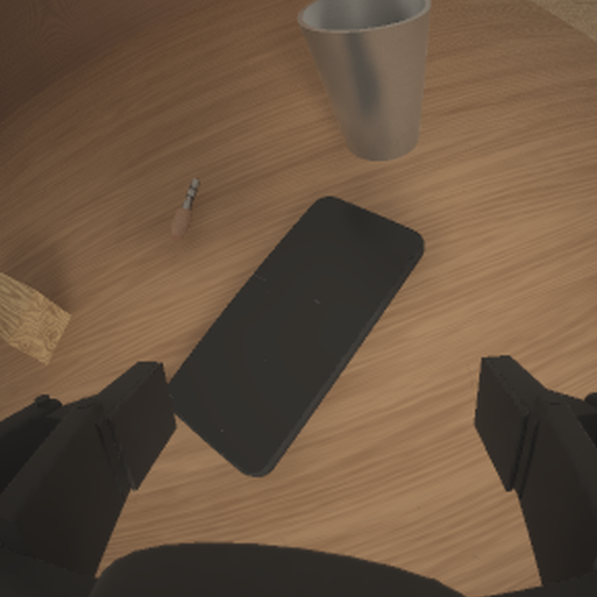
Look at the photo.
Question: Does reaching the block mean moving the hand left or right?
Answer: Left.

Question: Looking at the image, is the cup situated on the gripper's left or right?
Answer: Right.

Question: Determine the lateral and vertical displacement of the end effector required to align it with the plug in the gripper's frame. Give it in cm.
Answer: Left by 9.8 centimeters, up by 4.8 centimeters.

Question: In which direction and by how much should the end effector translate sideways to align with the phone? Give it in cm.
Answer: Left by 1.9 centimeters.

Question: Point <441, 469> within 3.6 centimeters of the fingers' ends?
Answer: No.

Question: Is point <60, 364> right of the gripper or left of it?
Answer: Left.

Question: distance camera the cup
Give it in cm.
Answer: About 18.2 centimeters.

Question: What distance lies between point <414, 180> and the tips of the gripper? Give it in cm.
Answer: About 17.0 centimeters.

